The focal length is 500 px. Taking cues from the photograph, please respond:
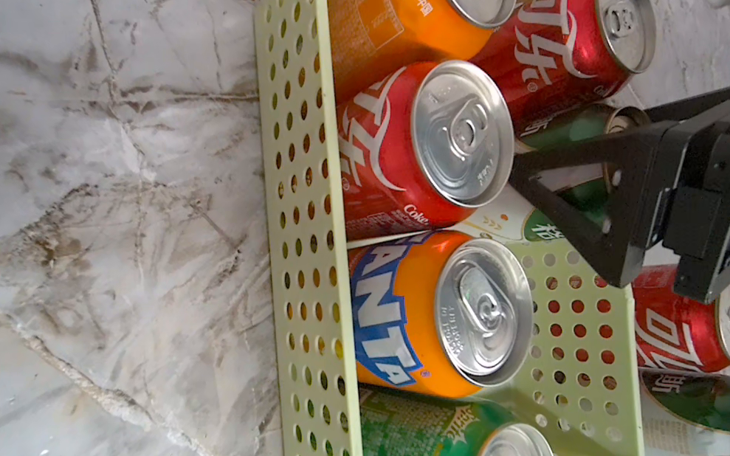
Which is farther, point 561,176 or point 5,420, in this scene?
point 561,176

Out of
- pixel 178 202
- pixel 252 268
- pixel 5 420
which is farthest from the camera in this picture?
pixel 252 268

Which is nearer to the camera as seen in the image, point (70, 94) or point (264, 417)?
point (70, 94)

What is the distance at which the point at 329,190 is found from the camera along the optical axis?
0.700ft

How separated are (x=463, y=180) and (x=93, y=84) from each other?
0.178 m

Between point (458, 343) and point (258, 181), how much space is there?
14.3 cm

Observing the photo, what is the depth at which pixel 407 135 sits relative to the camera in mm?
194

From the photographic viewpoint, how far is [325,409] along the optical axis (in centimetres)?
22.5

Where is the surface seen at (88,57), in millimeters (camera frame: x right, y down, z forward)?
(-135, -77, 228)

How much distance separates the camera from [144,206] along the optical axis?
0.775ft

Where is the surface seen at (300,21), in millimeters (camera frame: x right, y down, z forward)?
(-32, -89, 234)

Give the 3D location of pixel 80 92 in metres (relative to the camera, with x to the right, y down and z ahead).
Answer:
(-0.137, -0.061, 0.223)

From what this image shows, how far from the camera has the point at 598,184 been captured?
0.259 m

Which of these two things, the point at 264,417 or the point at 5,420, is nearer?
the point at 5,420

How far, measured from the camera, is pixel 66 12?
0.224 meters

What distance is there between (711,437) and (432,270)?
25.3cm

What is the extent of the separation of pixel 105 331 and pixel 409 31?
0.186 m

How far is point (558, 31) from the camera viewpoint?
0.932 ft

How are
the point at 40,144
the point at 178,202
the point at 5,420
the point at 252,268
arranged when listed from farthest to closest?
the point at 252,268, the point at 178,202, the point at 40,144, the point at 5,420

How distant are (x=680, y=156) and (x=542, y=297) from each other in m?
0.159

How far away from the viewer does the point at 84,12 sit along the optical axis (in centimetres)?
22.9

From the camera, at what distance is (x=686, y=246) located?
0.753ft

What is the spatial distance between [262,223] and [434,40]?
0.124 metres
